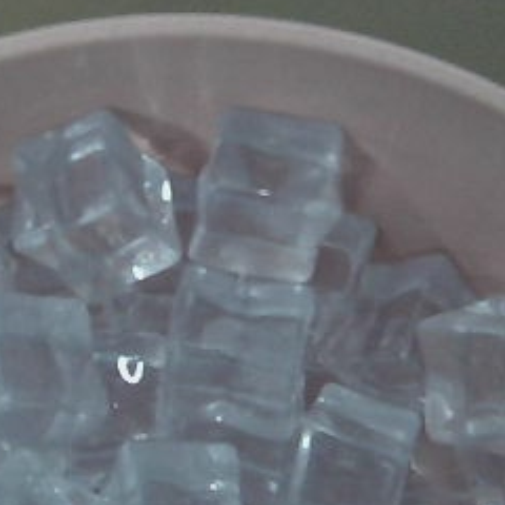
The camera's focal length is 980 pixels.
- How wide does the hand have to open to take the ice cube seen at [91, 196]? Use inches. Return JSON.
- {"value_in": 1.1}
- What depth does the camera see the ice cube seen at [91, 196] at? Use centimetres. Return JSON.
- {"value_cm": 16.6}
